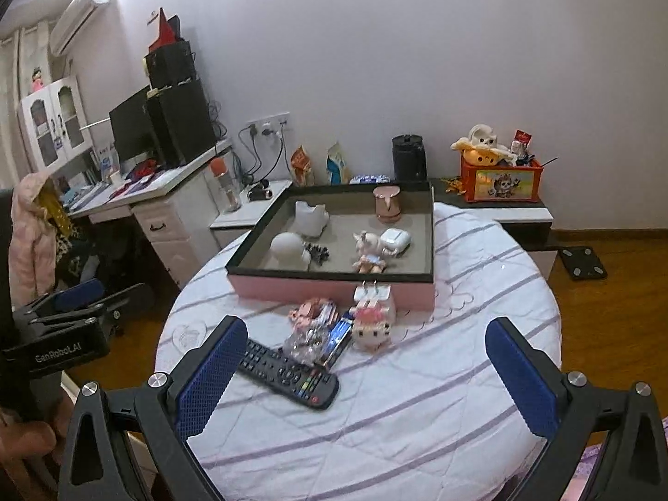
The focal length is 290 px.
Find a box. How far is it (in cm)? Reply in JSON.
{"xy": [255, 275], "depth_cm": 35.6}
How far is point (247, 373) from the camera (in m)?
0.284
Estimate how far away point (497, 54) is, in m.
0.918
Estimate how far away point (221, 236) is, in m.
1.199
